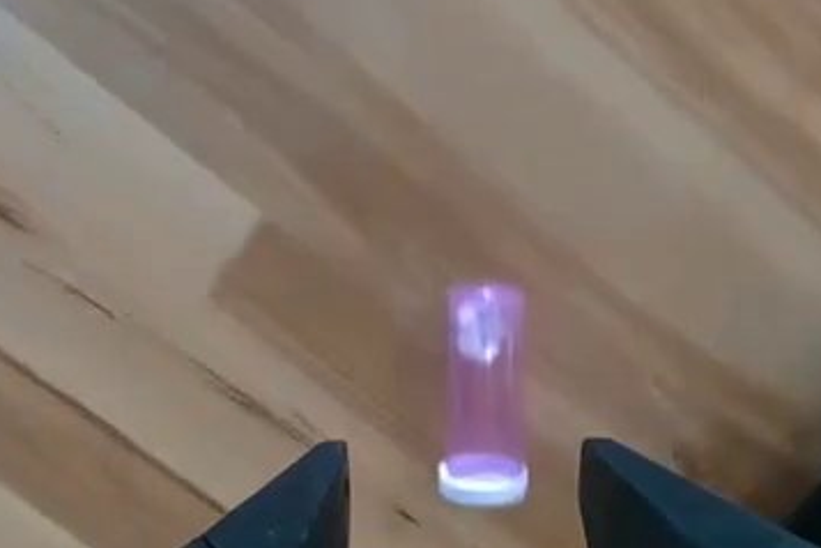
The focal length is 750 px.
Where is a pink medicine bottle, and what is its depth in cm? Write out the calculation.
Position in the image: (484, 390)
Edges: (482, 284), (482, 505)
Span in pixels = 505 - 284 = 221 px
Physical span ~ 7.2 cm
Depth = focal length * physical span / span in pixels = 750 * 7.2 / 221 = 24.4 cm
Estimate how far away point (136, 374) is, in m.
0.243
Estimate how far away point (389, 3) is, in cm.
21.1
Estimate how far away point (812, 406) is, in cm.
23.6
